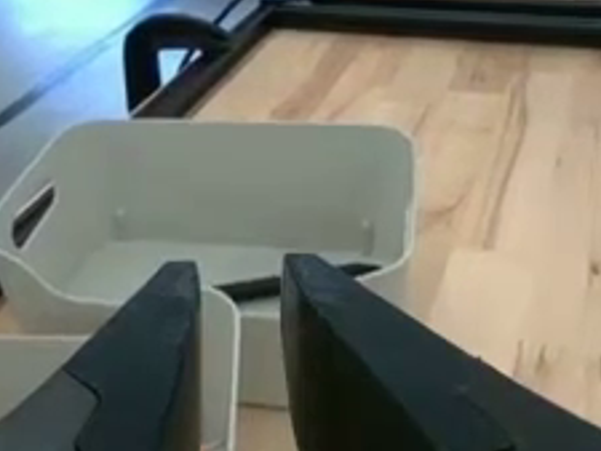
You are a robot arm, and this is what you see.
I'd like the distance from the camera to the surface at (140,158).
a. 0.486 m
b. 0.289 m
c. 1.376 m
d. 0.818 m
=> a
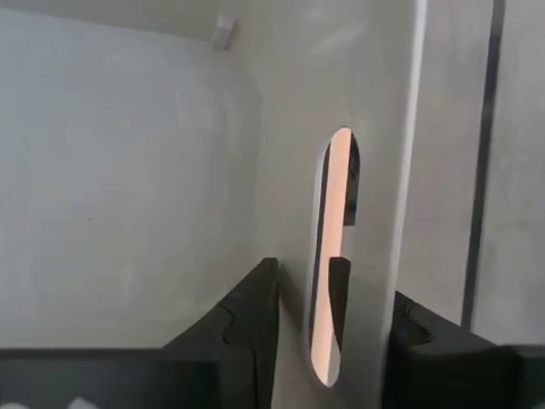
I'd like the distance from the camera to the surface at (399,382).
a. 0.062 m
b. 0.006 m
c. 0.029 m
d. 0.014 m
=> a
